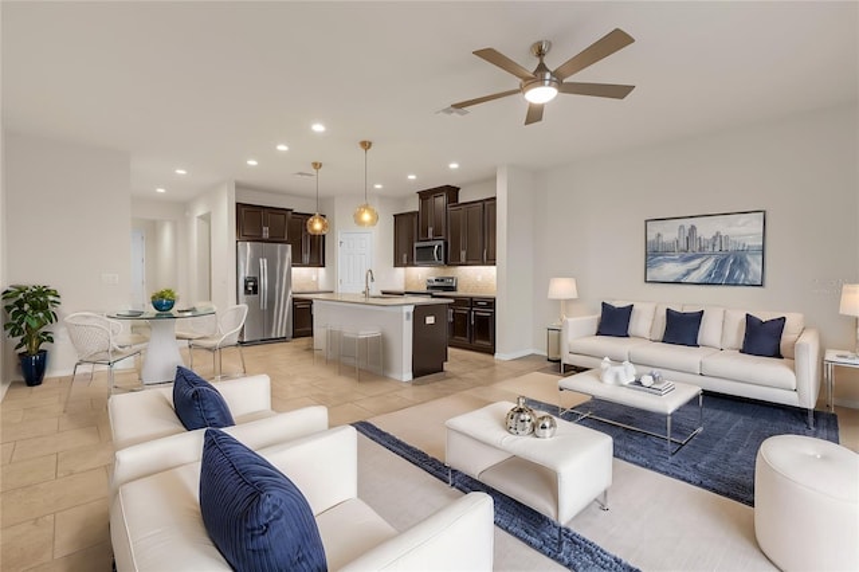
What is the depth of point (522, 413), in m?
2.27
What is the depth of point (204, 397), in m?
1.89
